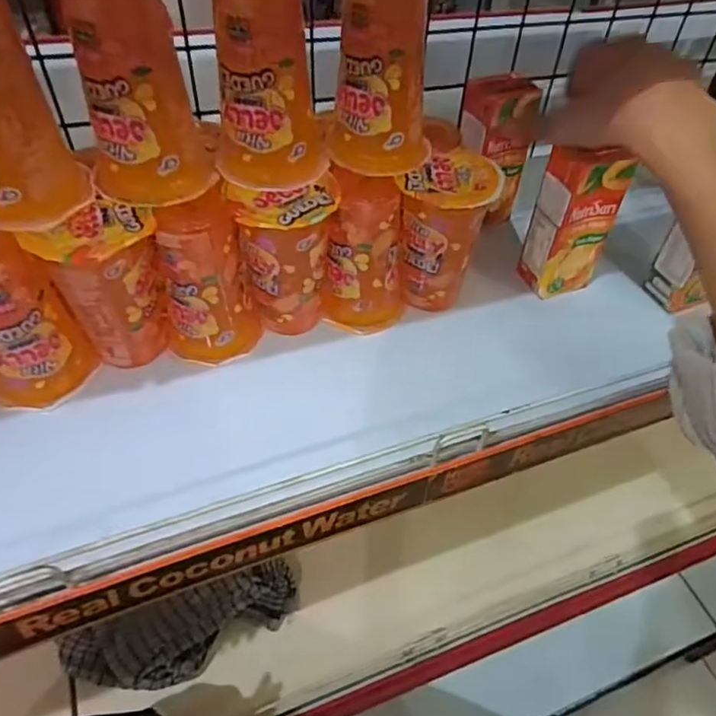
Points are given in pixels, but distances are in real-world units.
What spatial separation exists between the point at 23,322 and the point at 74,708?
43.5 cm

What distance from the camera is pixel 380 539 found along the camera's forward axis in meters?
0.673

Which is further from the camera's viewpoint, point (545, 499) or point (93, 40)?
point (545, 499)

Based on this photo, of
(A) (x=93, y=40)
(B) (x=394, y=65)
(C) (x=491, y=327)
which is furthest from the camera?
(C) (x=491, y=327)

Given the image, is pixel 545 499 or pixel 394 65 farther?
pixel 545 499

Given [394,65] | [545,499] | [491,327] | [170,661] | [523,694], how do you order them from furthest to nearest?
[523,694], [545,499], [170,661], [491,327], [394,65]

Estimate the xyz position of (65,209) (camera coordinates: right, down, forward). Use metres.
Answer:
(-0.165, -0.084, 0.348)

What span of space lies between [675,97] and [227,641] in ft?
2.017

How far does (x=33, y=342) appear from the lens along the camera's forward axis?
1.187ft

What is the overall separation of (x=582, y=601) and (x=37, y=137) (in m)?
0.672

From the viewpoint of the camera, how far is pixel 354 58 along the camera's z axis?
34.3 centimetres

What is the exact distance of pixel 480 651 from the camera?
628 mm

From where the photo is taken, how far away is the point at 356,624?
2.029ft

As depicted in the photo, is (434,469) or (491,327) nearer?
(434,469)

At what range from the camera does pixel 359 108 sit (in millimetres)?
360

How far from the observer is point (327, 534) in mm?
363

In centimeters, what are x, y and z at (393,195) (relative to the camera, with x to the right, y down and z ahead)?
(2.4, -10.5, 38.3)

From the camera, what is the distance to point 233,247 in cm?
37.8

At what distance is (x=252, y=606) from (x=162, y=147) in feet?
1.583

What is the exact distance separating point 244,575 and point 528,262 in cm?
43.7

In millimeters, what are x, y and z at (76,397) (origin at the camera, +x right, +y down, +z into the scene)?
(-184, 27, 398)

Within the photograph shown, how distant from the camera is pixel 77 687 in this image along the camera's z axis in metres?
0.583

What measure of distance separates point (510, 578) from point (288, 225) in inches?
20.12
